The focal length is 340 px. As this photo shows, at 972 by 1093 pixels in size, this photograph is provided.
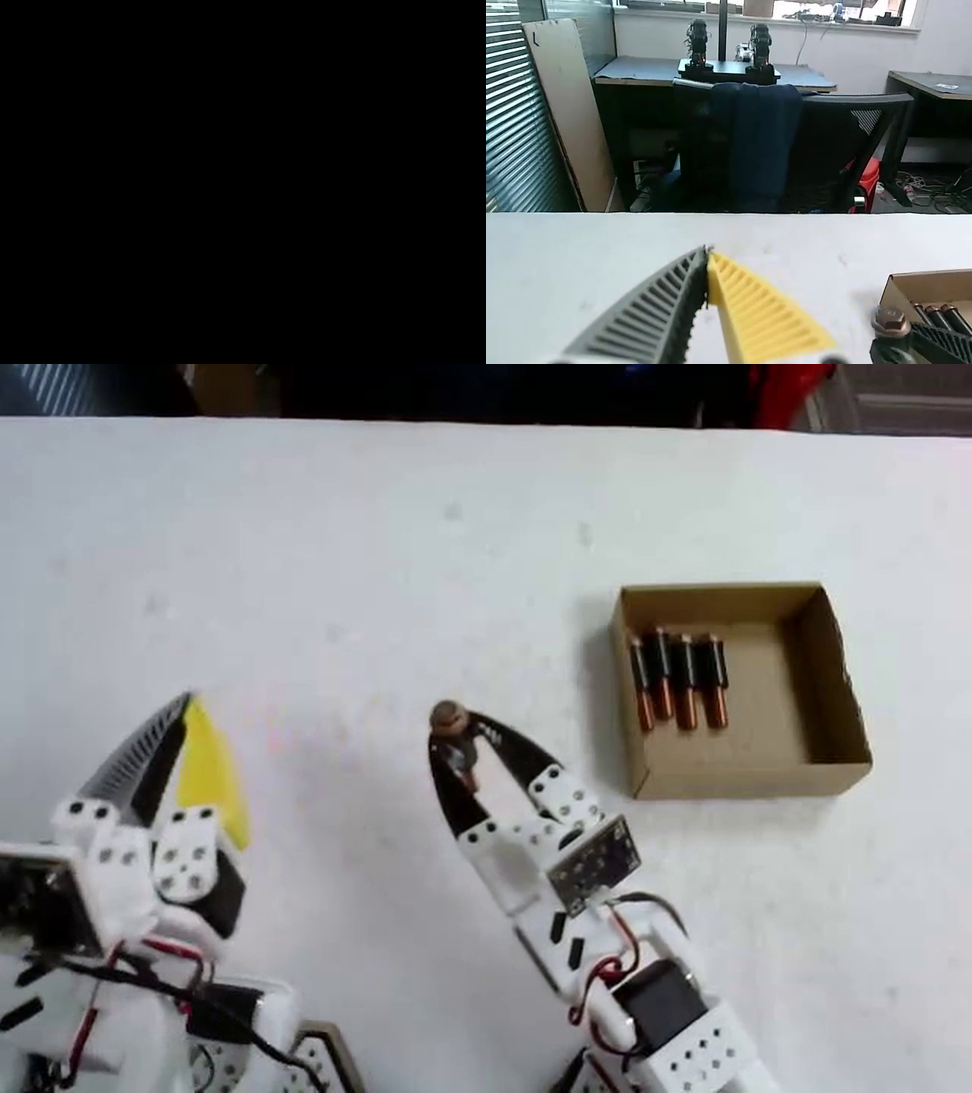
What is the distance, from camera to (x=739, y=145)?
590mm

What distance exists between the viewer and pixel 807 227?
564mm

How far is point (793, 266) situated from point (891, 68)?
1.977 metres

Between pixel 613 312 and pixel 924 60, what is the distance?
2.411 m

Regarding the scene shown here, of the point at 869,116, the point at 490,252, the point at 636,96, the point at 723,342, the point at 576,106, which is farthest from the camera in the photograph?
the point at 636,96

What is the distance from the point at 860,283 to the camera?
455 millimetres

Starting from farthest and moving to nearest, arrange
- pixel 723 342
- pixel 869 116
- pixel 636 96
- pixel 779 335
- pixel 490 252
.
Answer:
pixel 636 96
pixel 869 116
pixel 490 252
pixel 723 342
pixel 779 335

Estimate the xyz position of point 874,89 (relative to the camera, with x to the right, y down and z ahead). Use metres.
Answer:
(0.882, -0.568, 2.109)

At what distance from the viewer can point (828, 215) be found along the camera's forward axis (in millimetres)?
596

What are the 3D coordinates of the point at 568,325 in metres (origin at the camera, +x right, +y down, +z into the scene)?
(-0.178, 0.158, 0.379)

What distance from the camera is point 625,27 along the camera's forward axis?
6.367ft

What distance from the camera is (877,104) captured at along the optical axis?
0.635m

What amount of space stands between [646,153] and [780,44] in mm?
992

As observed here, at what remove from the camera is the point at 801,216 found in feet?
1.935

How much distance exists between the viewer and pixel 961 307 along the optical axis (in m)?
0.426

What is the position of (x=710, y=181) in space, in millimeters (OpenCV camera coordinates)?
(-42, -3, 716)

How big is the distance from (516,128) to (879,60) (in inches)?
76.23

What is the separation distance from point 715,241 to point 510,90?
65.9 cm

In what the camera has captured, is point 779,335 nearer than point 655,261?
Yes

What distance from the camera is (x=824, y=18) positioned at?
1.946 meters

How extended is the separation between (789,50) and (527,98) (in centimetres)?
150.2

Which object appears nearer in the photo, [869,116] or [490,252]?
[490,252]

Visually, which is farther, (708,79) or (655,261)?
(708,79)
